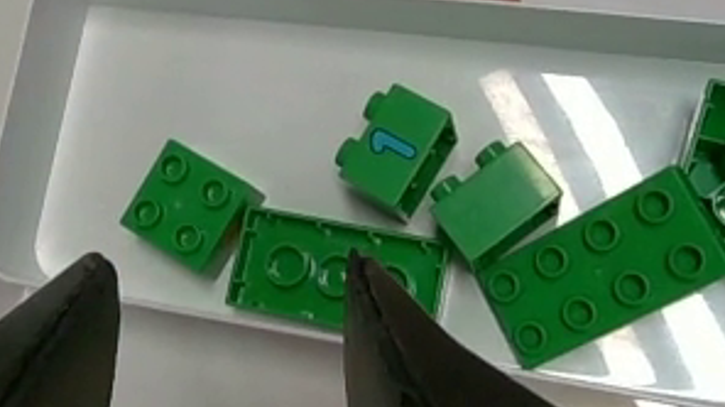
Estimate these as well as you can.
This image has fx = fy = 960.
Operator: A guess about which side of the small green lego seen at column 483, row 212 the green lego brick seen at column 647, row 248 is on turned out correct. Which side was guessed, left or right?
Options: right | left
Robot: right
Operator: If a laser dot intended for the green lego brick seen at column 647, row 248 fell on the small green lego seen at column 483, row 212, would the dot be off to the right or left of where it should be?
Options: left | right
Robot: left
